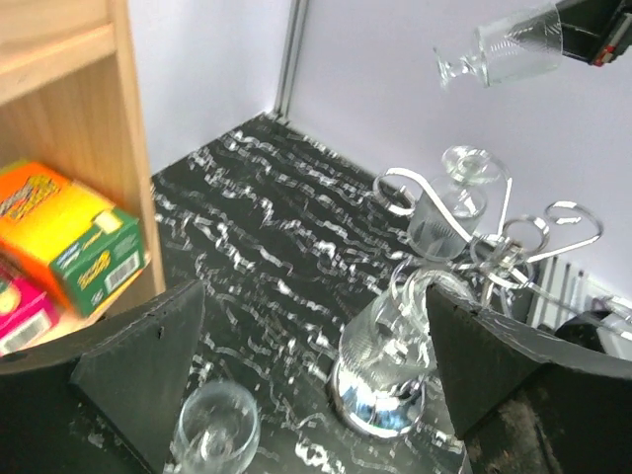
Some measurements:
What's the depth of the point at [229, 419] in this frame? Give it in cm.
about 35.0 cm
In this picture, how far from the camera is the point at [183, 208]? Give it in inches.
about 27.8 in
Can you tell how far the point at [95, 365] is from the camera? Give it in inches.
about 3.0 in
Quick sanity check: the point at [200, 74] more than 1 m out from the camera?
no
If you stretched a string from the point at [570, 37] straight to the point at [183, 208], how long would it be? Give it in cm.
about 61.5 cm
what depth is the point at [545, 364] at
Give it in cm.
about 7.2 cm
